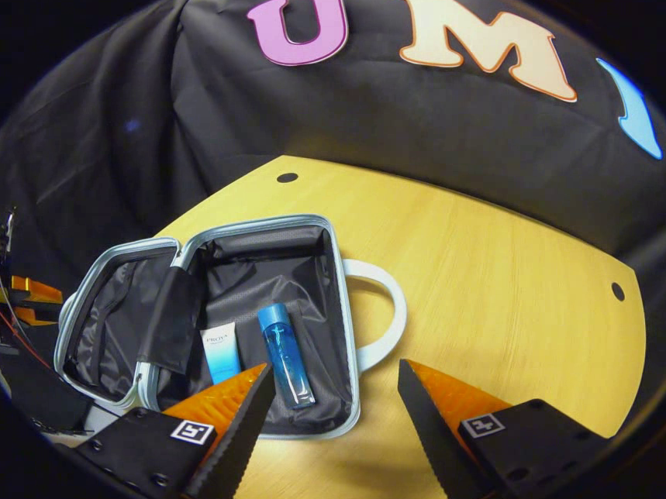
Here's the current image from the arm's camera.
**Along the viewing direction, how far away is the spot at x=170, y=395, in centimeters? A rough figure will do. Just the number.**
19

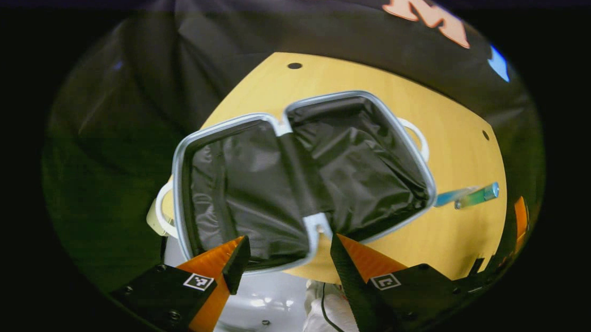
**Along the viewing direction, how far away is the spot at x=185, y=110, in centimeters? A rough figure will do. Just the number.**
71

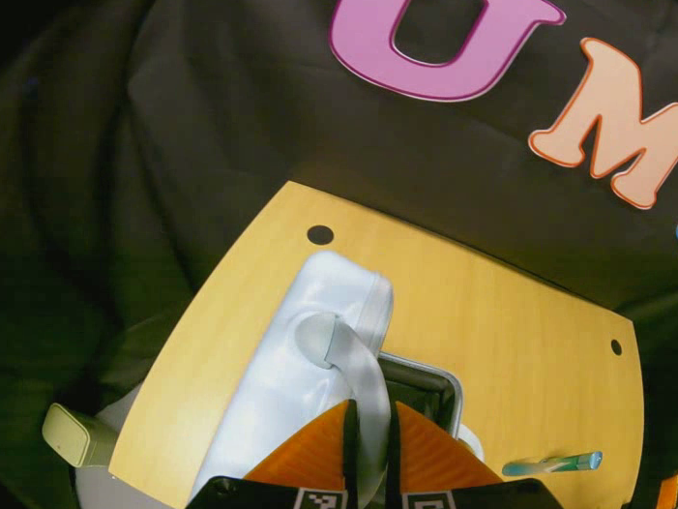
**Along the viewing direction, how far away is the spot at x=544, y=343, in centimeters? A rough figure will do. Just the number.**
39

